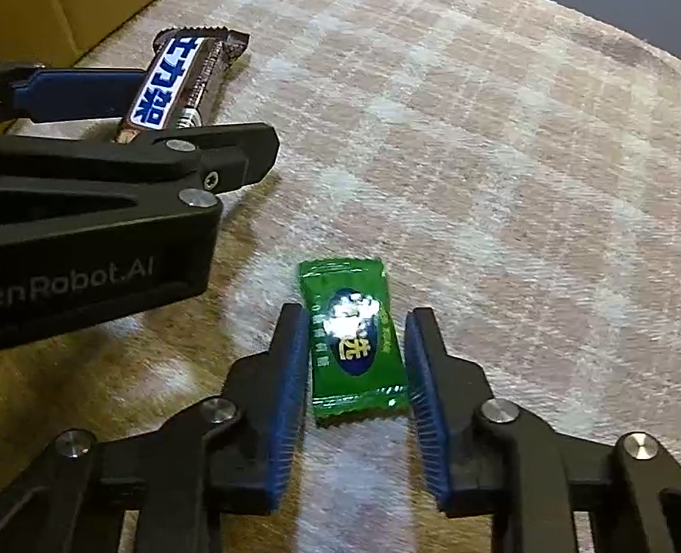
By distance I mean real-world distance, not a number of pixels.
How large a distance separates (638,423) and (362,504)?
0.267ft

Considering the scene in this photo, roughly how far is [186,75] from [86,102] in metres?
0.038

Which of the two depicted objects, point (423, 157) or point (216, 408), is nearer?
point (216, 408)

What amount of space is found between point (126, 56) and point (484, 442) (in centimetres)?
20.5

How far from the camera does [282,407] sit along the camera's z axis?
0.087 metres

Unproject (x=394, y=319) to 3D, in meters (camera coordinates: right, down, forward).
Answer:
(0.015, 0.012, 0.131)

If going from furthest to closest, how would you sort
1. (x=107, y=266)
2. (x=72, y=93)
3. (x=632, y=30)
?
1. (x=632, y=30)
2. (x=72, y=93)
3. (x=107, y=266)

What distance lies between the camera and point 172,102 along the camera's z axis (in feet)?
0.469

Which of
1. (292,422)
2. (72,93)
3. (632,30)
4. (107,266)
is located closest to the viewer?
(107,266)

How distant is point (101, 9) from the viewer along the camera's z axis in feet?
0.569

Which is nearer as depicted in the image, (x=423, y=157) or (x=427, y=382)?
(x=427, y=382)

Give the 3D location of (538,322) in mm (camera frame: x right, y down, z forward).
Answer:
(57, 15, 131)

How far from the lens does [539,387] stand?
12.2cm

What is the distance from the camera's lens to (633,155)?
15.8 centimetres

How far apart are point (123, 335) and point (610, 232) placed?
15.8 centimetres

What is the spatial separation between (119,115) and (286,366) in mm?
120

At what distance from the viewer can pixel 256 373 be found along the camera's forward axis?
0.313 feet

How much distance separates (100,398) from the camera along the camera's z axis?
0.118m

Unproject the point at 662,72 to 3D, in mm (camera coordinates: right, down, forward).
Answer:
(162, -95, 181)

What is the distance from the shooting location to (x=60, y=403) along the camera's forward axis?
0.116 m

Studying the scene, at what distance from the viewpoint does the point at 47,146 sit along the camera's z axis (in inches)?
3.03
